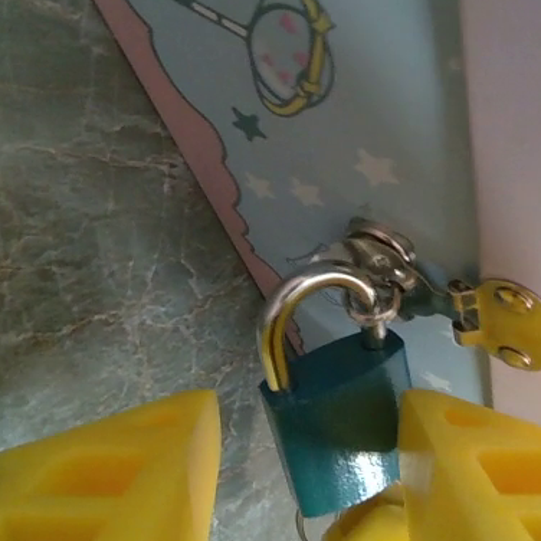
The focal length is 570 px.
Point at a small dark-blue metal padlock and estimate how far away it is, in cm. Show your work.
Location: (331, 399)
Edges: (265, 403), (407, 365)
Apparent size = sqrt((407 - 265)^2 + (403 - 365)^2) = 147 px
Real size ≈ 2.5 cm
Depth = focal length * real size / apparent size = 570 * 2.5 / 147 = 9.7 cm
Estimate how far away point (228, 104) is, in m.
0.087
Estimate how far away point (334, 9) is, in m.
0.063
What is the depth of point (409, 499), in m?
0.085
